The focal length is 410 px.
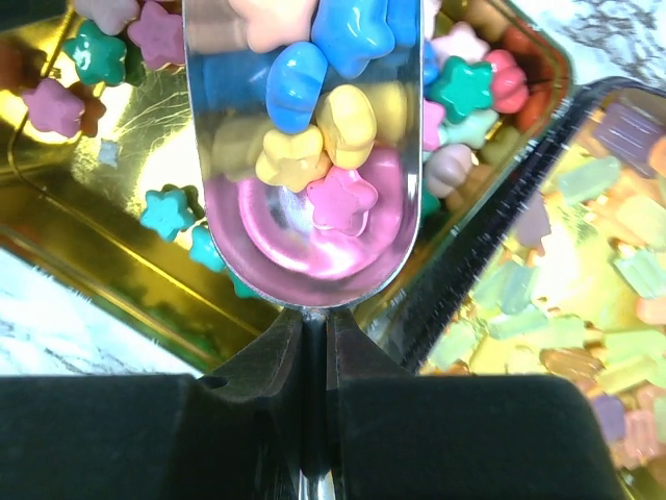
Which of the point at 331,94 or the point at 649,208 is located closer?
the point at 331,94

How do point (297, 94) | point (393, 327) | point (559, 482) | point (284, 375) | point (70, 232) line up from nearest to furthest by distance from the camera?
point (559, 482)
point (284, 375)
point (297, 94)
point (393, 327)
point (70, 232)

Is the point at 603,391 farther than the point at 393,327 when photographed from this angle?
Yes

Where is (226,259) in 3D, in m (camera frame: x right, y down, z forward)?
(-0.032, 0.002, 0.118)

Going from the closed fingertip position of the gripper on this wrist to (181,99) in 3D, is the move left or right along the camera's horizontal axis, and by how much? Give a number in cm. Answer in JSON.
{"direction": "left", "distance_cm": 6.1}

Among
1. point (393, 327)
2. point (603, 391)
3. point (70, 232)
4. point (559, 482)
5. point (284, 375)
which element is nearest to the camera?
point (559, 482)

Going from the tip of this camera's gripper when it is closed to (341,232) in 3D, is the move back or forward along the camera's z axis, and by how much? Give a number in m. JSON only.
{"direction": "back", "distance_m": 0.024}

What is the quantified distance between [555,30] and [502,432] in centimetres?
19.1

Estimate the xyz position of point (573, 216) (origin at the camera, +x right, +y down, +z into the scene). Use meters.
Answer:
(0.108, -0.016, 0.184)

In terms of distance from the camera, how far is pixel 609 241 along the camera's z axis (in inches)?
7.29

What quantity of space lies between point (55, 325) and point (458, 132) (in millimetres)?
228

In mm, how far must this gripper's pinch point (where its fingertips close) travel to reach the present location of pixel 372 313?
20

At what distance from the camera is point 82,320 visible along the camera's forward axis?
219mm

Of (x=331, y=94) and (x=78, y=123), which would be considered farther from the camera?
(x=78, y=123)

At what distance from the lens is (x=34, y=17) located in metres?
0.14

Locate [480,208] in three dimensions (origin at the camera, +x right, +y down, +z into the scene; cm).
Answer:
(5.2, -1.6, 14.8)

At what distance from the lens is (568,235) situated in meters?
0.19

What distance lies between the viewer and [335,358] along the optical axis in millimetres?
89

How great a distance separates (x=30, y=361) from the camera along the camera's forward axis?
0.750 ft

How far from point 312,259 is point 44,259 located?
11.2 centimetres

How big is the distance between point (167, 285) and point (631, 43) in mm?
233

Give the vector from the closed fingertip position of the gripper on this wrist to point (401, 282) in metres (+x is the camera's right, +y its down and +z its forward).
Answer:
(0.030, -0.008, 0.002)

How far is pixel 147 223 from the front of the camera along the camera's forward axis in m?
0.18

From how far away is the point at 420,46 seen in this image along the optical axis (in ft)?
0.35

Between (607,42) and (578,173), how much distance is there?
5.5 cm

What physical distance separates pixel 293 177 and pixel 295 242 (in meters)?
0.02

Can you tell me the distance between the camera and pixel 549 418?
0.03 m
